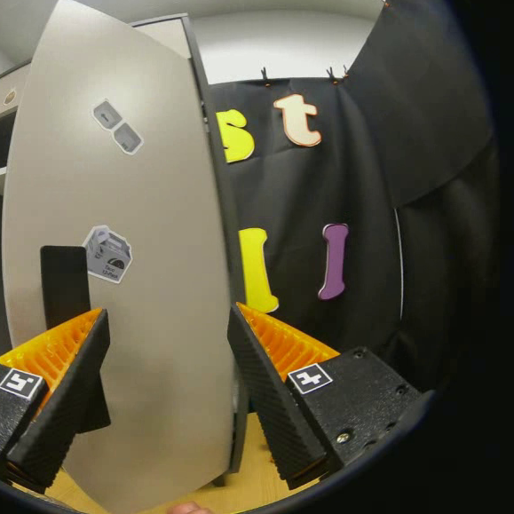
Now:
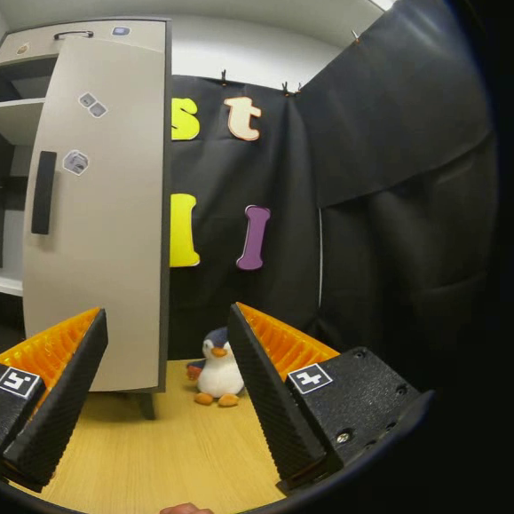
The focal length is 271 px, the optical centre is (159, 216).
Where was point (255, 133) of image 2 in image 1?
[316, 136]
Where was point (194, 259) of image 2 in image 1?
[273, 304]
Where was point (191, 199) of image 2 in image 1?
[261, 233]
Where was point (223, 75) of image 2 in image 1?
[263, 73]
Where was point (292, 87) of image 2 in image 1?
[338, 72]
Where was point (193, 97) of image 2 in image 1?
[237, 106]
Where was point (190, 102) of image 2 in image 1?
[236, 114]
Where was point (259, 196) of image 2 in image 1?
[334, 211]
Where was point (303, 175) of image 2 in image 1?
[374, 176]
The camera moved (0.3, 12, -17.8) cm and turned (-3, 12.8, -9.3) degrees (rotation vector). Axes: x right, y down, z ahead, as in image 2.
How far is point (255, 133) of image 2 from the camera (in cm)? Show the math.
Same point in image 1: (316, 136)
Lens distortion: too large to triangulate
Depth ~ 114.0 cm
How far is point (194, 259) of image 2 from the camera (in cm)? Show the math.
Same point in image 1: (273, 304)
Lens distortion: too large to triangulate
Depth ~ 104.5 cm
